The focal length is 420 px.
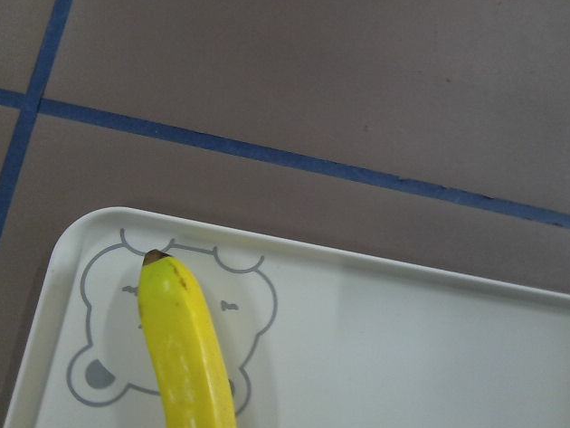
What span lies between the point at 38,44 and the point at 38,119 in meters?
0.048

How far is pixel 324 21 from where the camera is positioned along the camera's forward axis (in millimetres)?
288

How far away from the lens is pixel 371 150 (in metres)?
0.279

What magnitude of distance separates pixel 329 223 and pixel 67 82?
7.18 inches

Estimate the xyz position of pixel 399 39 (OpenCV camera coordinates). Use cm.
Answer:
(8.0, -12.3, 29.5)

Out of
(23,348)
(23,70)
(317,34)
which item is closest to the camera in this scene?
(23,348)

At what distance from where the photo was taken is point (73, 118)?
0.253 m

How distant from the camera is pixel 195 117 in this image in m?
0.265

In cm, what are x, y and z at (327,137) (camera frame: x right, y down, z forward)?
(2.8, -5.0, 27.6)

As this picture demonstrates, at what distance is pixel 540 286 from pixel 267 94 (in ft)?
0.734

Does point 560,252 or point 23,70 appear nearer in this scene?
point 23,70

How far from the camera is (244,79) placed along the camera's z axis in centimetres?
27.3

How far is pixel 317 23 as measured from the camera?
287mm

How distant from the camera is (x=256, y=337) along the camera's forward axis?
249 millimetres

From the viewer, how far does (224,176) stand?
0.262 m

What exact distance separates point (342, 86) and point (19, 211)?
213mm

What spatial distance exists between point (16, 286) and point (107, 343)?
6.0 centimetres

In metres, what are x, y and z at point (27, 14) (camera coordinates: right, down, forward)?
(-0.158, -0.123, 0.258)

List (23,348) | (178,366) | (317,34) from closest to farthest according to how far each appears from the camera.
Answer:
(178,366)
(23,348)
(317,34)

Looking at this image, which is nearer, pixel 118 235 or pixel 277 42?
pixel 118 235

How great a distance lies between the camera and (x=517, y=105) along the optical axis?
0.991ft

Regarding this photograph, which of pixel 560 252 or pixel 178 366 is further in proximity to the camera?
pixel 560 252

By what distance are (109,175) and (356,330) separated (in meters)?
0.176
